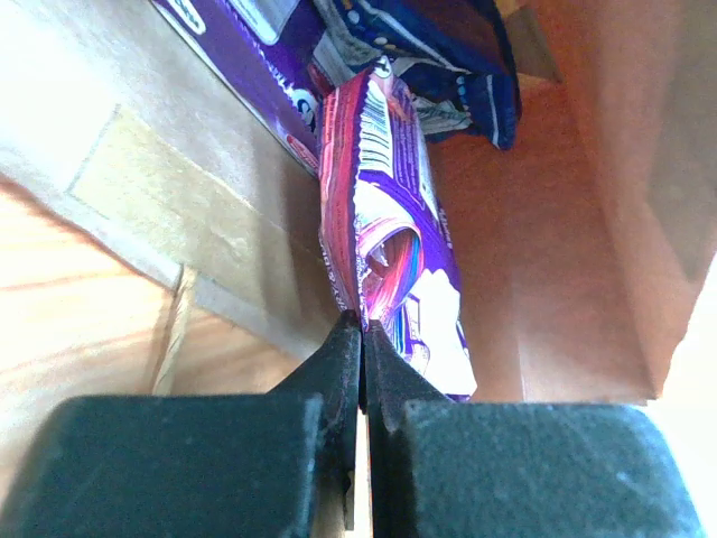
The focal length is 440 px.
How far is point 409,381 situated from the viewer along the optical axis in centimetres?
9.0

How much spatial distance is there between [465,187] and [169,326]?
0.243 m

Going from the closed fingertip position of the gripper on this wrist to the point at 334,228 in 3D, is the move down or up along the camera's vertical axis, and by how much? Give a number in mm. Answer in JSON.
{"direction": "up", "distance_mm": 34}

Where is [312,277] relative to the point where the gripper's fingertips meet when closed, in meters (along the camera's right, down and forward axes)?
(-0.022, -0.017, 0.041)

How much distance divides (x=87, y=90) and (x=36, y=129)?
2.2cm

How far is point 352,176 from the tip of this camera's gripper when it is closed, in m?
0.051

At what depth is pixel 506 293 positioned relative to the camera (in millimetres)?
252

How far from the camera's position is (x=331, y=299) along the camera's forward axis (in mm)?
197

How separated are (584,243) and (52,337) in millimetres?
238

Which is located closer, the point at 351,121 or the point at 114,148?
the point at 114,148

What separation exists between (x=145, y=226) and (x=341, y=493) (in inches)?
4.14

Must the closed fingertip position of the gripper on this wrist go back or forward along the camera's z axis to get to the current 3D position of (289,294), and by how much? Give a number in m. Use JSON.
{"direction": "forward", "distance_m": 0.026}

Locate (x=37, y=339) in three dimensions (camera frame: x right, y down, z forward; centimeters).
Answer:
(-7.8, 1.6, 10.3)

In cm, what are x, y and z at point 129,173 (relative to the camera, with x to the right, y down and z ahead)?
(-7.2, -3.0, 13.2)

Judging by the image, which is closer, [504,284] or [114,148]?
[114,148]

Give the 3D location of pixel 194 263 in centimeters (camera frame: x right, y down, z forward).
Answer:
(-5.6, -0.3, 14.3)

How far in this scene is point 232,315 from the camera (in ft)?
0.494

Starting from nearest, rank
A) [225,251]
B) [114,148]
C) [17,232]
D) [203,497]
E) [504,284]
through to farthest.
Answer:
[203,497] < [17,232] < [114,148] < [225,251] < [504,284]

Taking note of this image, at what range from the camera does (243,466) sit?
3.1cm

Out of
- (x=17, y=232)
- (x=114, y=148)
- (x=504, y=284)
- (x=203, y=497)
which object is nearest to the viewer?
(x=203, y=497)

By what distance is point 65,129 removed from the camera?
0.120m

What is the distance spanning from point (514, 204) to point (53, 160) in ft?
0.806

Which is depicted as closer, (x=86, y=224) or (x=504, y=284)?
(x=86, y=224)

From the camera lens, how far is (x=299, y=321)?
0.176m

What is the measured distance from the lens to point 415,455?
0.108ft

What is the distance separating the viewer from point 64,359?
0.348 ft

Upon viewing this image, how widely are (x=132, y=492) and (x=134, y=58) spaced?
156 millimetres
